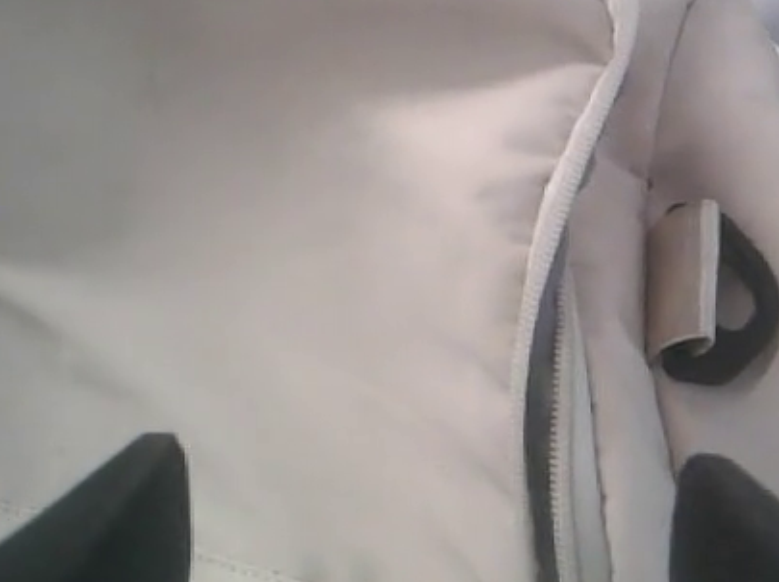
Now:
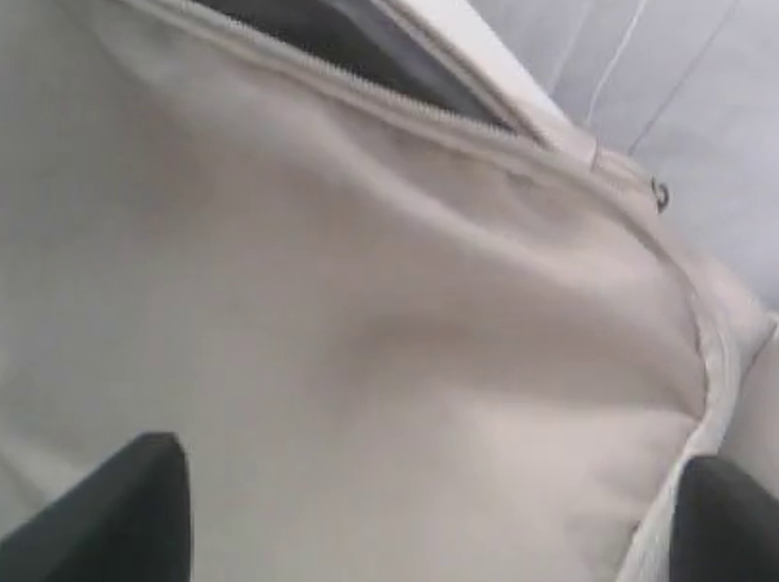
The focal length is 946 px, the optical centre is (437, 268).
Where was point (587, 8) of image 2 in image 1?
out of view
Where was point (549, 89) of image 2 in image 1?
out of view
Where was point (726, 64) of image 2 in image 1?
out of view
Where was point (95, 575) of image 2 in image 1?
on the gripper
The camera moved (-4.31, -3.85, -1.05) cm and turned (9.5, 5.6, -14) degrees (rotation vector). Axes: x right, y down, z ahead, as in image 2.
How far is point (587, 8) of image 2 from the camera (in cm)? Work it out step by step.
In image 1: out of view, so can't triangulate
Estimated depth ≈ 68.9 cm
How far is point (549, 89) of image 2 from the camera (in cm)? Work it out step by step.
In image 1: out of view, so can't triangulate
Estimated depth ≈ 74.9 cm
